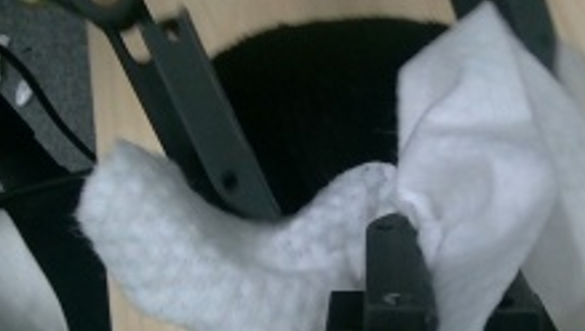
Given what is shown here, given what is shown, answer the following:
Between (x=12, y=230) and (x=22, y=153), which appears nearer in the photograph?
(x=12, y=230)

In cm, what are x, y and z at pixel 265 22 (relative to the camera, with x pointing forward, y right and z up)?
(28.5, -1.1, 6.7)

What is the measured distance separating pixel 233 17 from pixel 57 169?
0.341m

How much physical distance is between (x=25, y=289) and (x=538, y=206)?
326mm

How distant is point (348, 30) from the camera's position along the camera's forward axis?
0.272m

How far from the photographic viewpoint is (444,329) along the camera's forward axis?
7.6 cm

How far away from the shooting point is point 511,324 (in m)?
0.073

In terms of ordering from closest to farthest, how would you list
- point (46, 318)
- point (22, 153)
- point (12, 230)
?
1. point (46, 318)
2. point (12, 230)
3. point (22, 153)

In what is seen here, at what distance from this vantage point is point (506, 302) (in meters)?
0.077

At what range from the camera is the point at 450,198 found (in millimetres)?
87

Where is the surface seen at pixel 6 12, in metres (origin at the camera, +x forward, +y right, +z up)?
(1.199, -0.533, 0.286)

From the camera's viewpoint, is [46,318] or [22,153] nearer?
[46,318]

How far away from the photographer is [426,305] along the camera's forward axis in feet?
0.246

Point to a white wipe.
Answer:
[471, 177]

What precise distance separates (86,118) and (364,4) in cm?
89.2

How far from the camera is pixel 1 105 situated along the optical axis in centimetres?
47.8

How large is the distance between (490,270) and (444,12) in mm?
210

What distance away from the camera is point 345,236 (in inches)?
4.23
